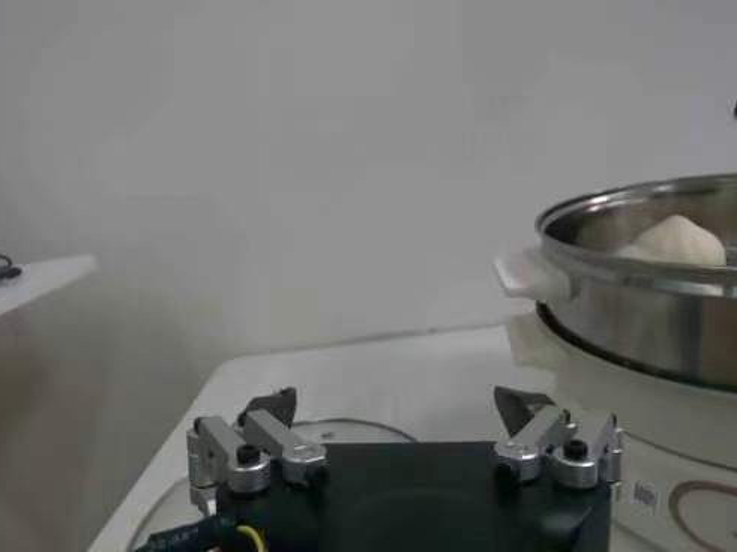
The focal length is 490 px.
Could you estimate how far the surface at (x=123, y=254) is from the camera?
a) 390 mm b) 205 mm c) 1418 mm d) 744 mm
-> d
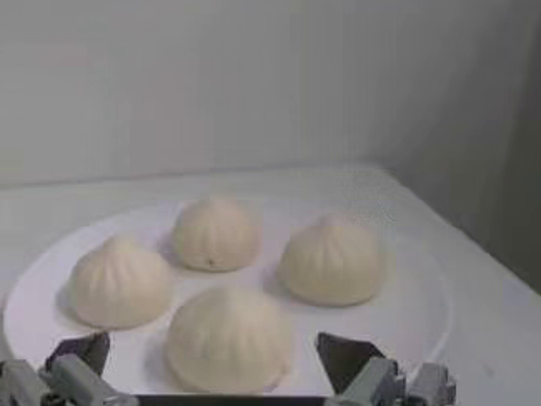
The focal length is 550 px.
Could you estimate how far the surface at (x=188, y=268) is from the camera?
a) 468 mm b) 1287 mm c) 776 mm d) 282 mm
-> a
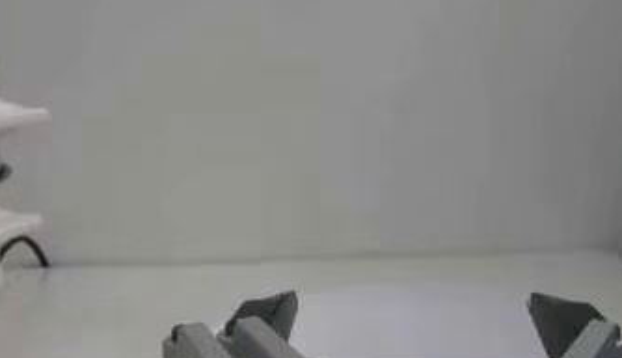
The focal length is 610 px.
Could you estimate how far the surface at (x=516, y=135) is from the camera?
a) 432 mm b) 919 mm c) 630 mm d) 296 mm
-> c
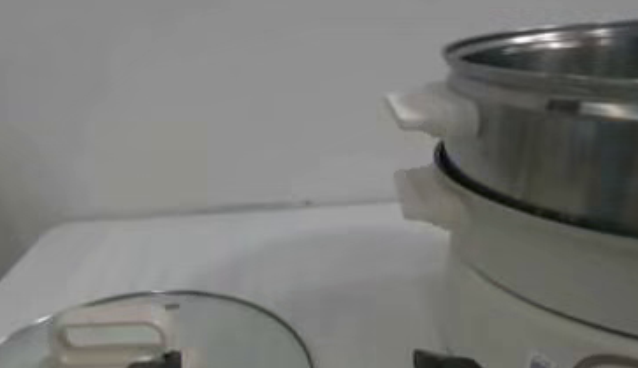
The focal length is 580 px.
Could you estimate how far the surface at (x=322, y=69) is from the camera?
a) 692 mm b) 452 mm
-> a
